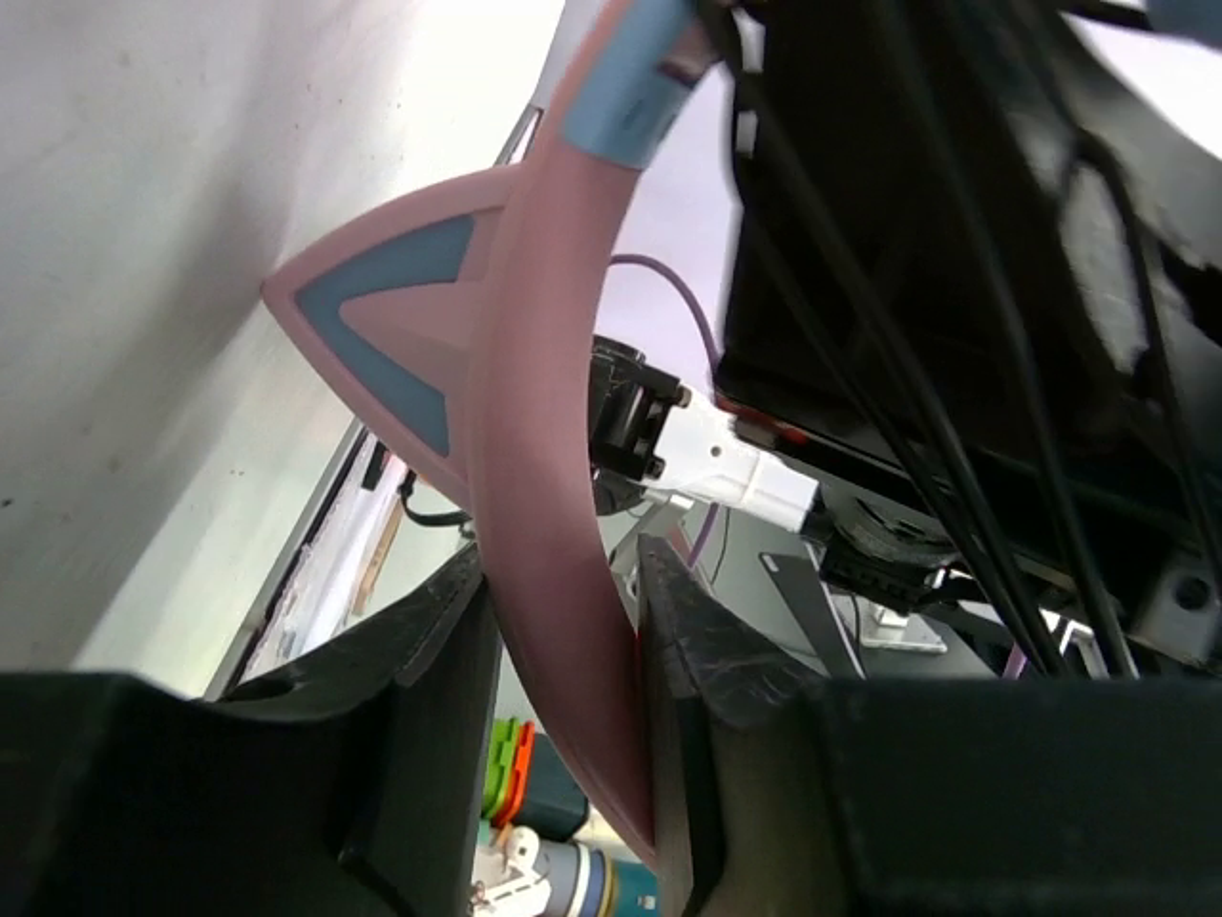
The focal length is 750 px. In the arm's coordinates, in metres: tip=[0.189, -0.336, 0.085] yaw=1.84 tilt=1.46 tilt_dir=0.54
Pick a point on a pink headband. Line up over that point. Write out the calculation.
Pink headband: at (556, 575)
Where the gripper would land: (225, 440)
Gap right in the image ≈ 0.017 m
Gap up in the image ≈ 0.027 m, after correcting for the viewing angle (in raw pixels, the point is below the landing spot)
Image right, in the arm's axes = (cos(yaw), sin(yaw)) = (cos(1.84), sin(1.84)) = (-0.266, 0.964)
Image up, in the arm's axes = (-sin(yaw), cos(yaw)) = (-0.964, -0.266)
Move = gap right × image right + gap up × image up = 0.017 × (-0.266, 0.964) + 0.027 × (-0.964, -0.266) = (-0.031, 0.009) m
Target = tip + move = (0.189, -0.336) + (-0.031, 0.009) = (0.158, -0.327) m
Distance to move = √((-0.031)² + 0.009²) = 0.032 m
Lined up before the move (within 0.02 m)? 0.032 ≥ 0.02, so no
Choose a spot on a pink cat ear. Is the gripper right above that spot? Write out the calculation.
Pink cat ear: at (392, 316)
Where the gripper would land: (225, 440)
Gap right in the image ≈ 0.033 m
Gap up in the image ≈ -0.004 m
Image right, in the arm's axes = (cos(yaw), sin(yaw)) = (cos(1.84), sin(1.84)) = (-0.266, 0.964)
Image up, in the arm's axes = (-sin(yaw), cos(yaw)) = (-0.964, -0.266)
Move = gap right × image right + gap up × image up = 0.033 × (-0.266, 0.964) + (-0.004) × (-0.964, -0.266) = (-0.005, 0.033) m
Target = tip + move = (0.189, -0.336) + (-0.005, 0.033) = (0.184, -0.303) m
Distance to move = √((-0.005)² + 0.033²) = 0.033 m
Lined up (within 0.02 m)? 0.033 ≥ 0.02, so no
